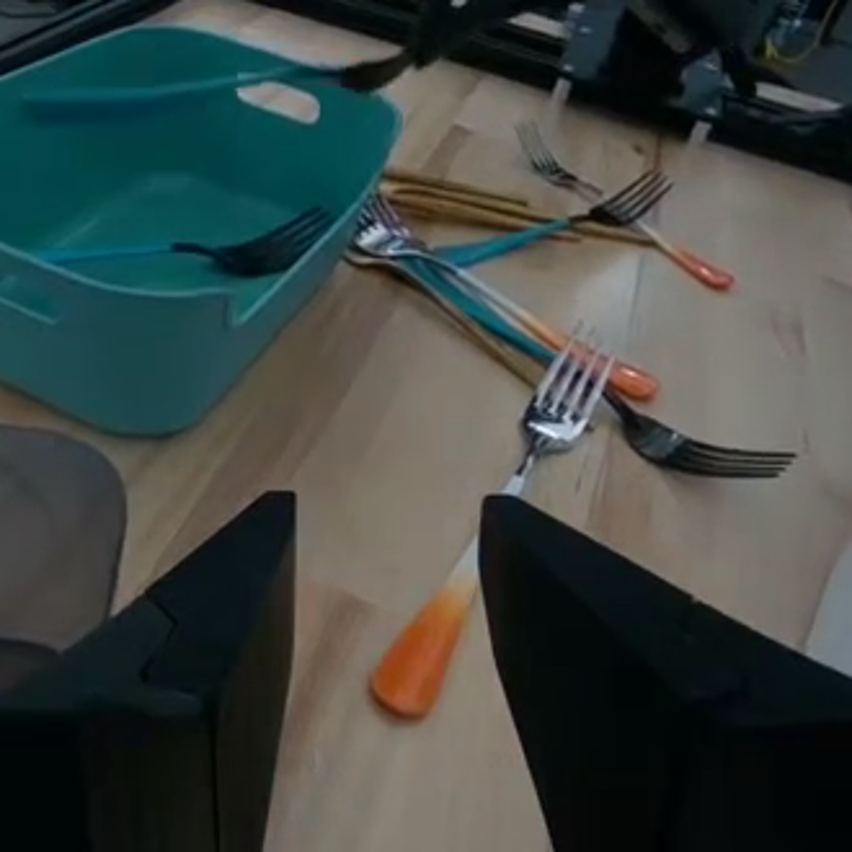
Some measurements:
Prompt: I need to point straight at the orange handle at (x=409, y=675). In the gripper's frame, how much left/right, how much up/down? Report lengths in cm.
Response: It's 1.5 centimetres to the right and 11.5 centimetres down.

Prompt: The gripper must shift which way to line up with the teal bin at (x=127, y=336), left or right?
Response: Looks like left.

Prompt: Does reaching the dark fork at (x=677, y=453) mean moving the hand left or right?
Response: For the dark fork at (x=677, y=453), it's right.

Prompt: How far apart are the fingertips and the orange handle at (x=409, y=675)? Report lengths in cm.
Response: Roughly 16.6 centimetres.

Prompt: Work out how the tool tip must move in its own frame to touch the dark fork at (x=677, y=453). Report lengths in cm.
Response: The fingertips will meet the dark fork at (x=677, y=453) after a gripper-frame move of 13.8 centimetres to the right, 8.8 centimetres down and 22.7 centimetres forward.

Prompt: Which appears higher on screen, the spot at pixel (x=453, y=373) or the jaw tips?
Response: In the shot, the spot at pixel (x=453, y=373) appears higher than the jaw tips.

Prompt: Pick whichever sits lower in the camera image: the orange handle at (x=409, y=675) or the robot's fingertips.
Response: In the camera image, the orange handle at (x=409, y=675) appears lower than the robot's fingertips.

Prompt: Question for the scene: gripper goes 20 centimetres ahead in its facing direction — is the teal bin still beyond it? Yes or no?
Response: No.

